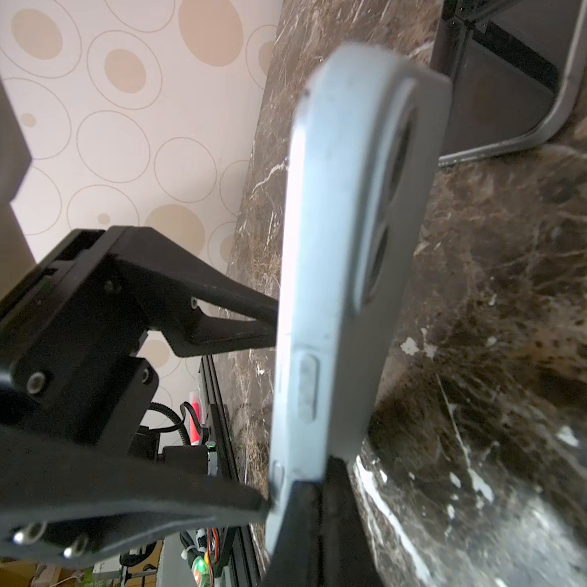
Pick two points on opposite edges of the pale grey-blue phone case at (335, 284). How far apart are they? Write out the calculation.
Real size ≈ 8.8 cm
Edge pixels: (295, 481), (384, 50)
Size in pixels = √((384 - 295)² + (481 - 50)²) = 440 px
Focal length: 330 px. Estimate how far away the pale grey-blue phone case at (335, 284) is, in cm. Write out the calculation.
Distance from the camera = focal length × real size / size in pixels = 330 × 8.8 / 440 = 6.6 cm
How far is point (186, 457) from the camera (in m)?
0.376
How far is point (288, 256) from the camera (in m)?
0.064
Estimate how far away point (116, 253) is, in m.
0.131
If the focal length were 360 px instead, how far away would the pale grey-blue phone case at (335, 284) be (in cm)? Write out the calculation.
Distance from the camera = focal length × real size / size in pixels = 360 × 8.8 / 440 = 7.2 cm
